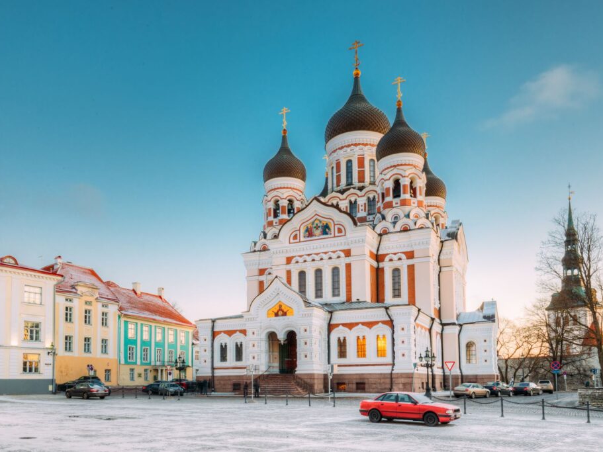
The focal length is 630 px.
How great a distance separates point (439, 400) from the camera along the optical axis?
34.2 m

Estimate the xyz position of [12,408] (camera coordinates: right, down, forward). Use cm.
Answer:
(-1268, 802, 2747)

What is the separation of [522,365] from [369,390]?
129 feet

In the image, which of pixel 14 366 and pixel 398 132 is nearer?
pixel 14 366

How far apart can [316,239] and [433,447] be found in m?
33.2

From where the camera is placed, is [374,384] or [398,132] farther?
[398,132]

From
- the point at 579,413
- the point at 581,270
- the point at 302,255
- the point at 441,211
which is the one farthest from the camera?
the point at 441,211

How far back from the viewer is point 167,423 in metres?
20.3

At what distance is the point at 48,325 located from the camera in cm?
4487

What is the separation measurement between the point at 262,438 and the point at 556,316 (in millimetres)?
35144

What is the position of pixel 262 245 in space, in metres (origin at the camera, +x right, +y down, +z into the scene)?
(-3.28, 1.61, 52.86)

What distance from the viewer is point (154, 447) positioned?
14151 mm

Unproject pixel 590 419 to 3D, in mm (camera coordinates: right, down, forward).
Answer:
(10572, 7081, 23253)

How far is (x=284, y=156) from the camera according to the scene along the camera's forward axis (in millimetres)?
55577

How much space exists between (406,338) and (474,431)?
2070 cm

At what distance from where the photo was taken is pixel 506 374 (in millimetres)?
68496

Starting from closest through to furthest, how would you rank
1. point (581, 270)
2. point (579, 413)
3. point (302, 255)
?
point (579, 413) → point (581, 270) → point (302, 255)

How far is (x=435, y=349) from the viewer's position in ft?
153

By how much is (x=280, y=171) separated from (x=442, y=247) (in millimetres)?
15353

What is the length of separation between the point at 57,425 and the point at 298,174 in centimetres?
3798

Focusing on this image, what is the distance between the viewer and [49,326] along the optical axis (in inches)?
1768

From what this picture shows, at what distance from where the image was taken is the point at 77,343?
47.9m

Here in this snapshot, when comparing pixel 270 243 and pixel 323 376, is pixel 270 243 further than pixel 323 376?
Yes
